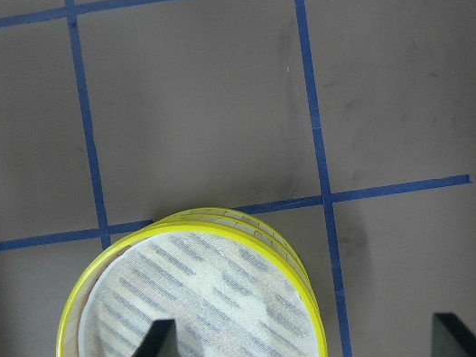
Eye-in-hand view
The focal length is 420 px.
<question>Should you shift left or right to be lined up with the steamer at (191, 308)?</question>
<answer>left</answer>
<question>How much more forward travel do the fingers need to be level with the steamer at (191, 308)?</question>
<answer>20.5 cm</answer>
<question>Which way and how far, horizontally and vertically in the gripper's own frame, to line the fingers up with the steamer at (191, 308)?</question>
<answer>left 8.2 cm / down 8.2 cm</answer>
